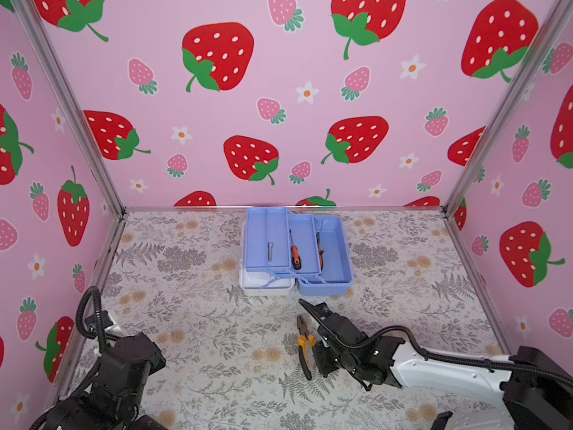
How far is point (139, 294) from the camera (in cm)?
103.0
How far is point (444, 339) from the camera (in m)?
0.935
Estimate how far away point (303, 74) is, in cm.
92.1
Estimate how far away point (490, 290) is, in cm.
108.3
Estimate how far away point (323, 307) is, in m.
0.793
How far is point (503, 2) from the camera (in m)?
0.799
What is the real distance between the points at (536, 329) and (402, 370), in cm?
55.0
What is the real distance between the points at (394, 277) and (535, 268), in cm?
34.4
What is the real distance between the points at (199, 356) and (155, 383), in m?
0.121
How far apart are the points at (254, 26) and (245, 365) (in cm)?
83.7
